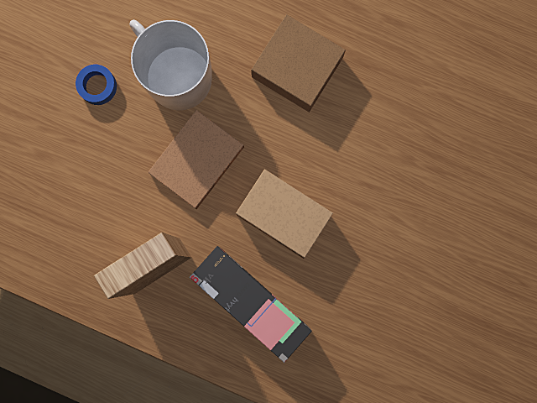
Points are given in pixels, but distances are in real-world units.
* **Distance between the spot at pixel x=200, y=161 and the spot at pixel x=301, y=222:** 15.7cm
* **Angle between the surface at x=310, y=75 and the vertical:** 90 degrees
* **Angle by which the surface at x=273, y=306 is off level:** 0 degrees
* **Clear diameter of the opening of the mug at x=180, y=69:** 9.1cm
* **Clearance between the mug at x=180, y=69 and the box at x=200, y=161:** 0.7cm
